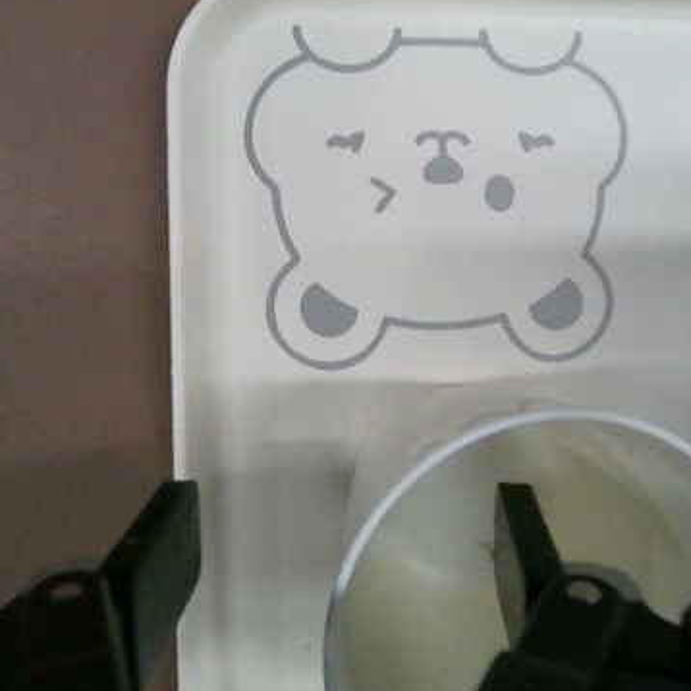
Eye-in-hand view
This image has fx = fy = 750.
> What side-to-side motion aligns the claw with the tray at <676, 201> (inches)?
right: 3.5 in
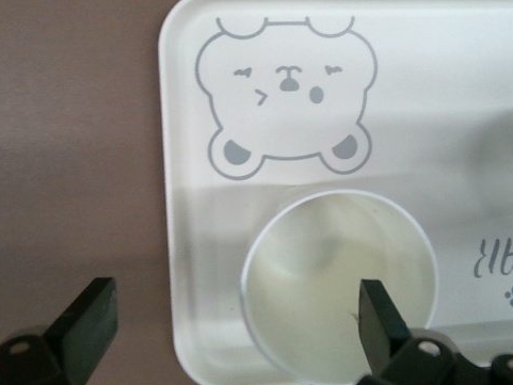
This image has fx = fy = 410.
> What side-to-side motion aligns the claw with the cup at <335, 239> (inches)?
right: 2.0 in
